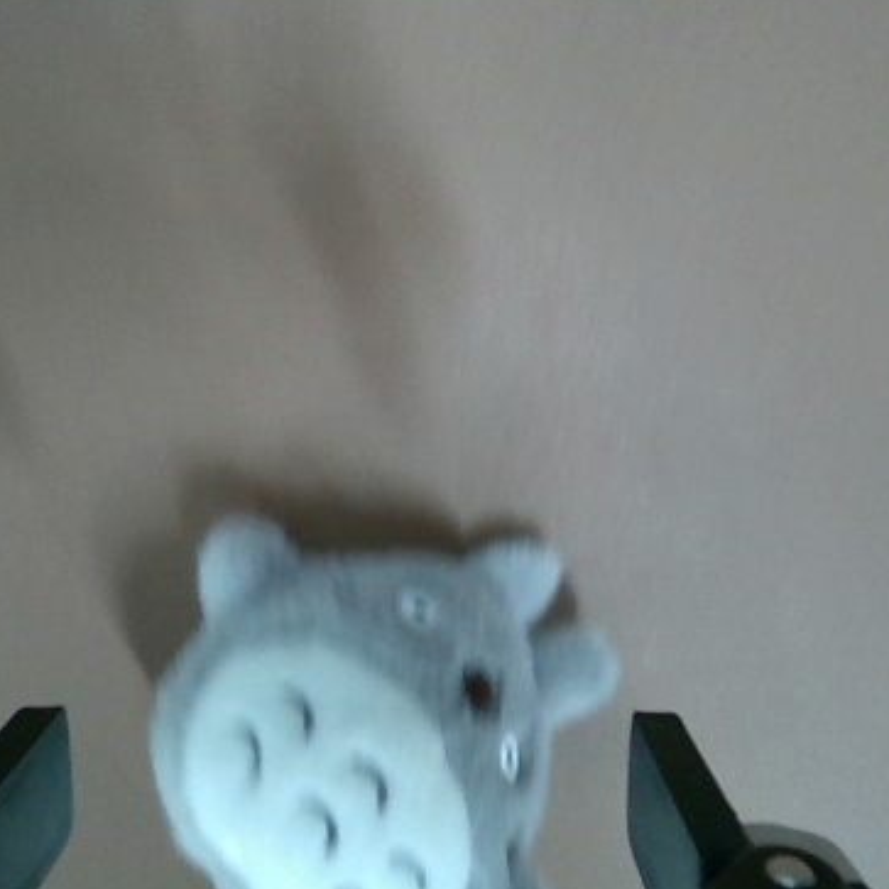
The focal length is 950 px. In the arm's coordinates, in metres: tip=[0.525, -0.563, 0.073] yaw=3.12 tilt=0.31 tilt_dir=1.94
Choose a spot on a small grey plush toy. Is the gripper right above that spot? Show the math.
Small grey plush toy: at (361, 708)
Going straight down, the gripper lands at: (339, 654)
Gap right in the image ≈ 0.003 m
Gap up in the image ≈ -0.009 m
Image right, in the arm's axes = (cos(yaw), sin(yaw)) = (cos(3.12), sin(3.12)) = (-1.000, 0.022)
Image up, in the arm's axes = (-sin(yaw), cos(yaw)) = (-0.022, -1.000)
Move = gap right × image right + gap up × image up = 0.003 × (-1.000, 0.022) + (-0.009) × (-0.022, -1.000) = (-0.003, 0.009) m
Target = tip + move = (0.525, -0.563) + (-0.003, 0.009) = (0.522, -0.554) m
Length of the move = √((-0.003)² + 0.009²) = 0.009 m
Lined up (within 0.02 m)? 0.009 < 0.02, so yes
